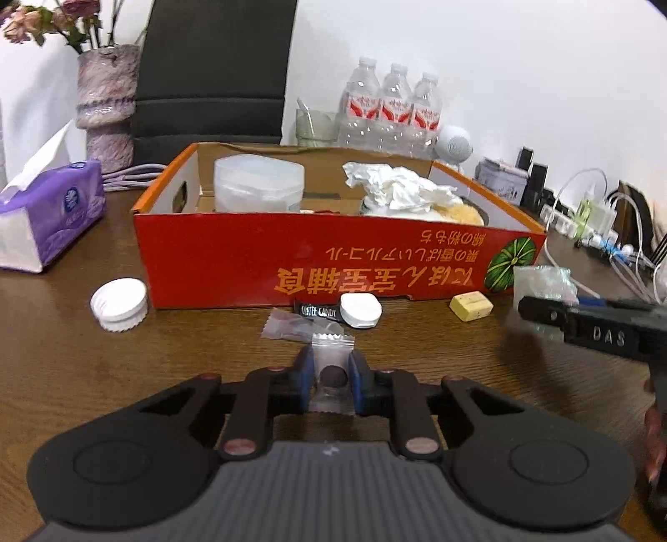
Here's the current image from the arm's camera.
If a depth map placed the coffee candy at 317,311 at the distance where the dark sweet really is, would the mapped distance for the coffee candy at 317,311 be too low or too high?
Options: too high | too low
too low

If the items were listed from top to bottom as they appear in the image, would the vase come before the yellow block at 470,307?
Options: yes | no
yes

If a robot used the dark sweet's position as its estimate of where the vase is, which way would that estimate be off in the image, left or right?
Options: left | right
right

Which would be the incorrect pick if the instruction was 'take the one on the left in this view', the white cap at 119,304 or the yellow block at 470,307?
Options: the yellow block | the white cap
the yellow block

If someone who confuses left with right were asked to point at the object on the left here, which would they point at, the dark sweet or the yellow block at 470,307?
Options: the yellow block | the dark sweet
the yellow block

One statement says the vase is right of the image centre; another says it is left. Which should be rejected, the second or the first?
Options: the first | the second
the first

